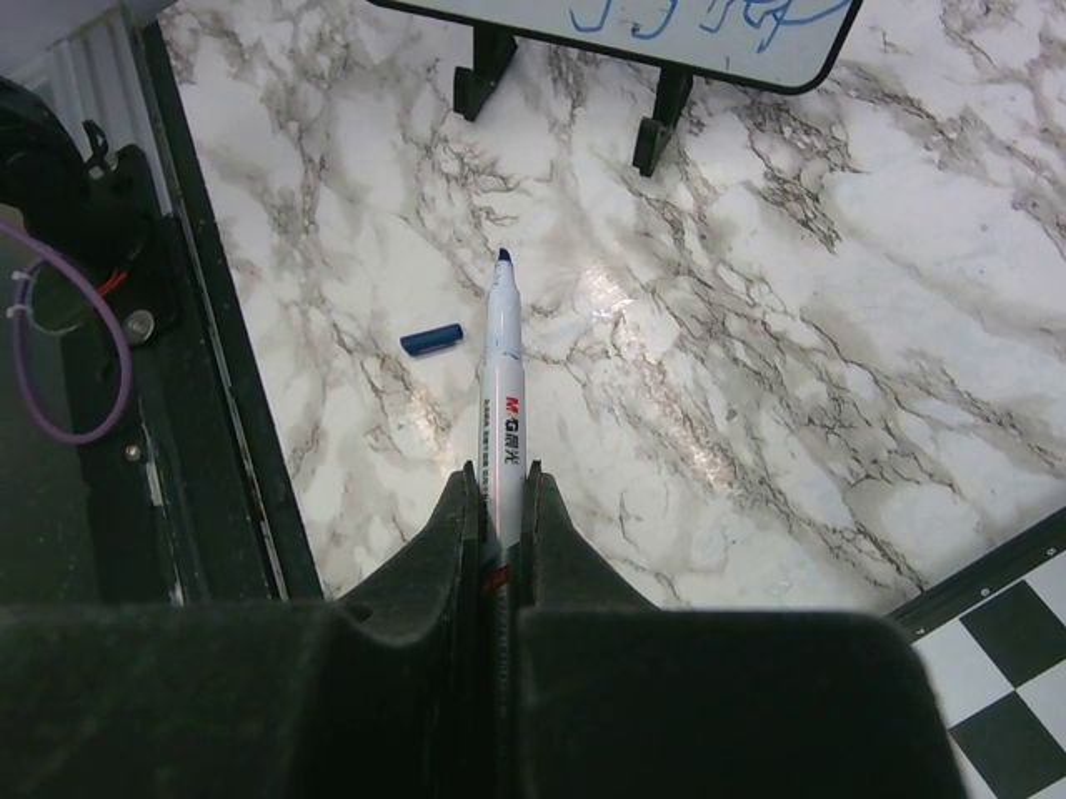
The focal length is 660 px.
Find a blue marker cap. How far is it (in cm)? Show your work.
Pixel: (445, 337)
Endpoints: (403, 348), (461, 333)
Apparent size = √((461 − 403)² + (348 − 333)²) = 60 px
Physical size ≈ 4.0 cm
Distance from the camera = focal length × physical size / apparent size = 660 × 4.0 / 60 = 44.0 cm
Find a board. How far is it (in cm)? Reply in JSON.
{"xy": [778, 45], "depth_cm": 36.1}
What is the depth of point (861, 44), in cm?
42.6
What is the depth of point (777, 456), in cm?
36.6
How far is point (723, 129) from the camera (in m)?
0.435
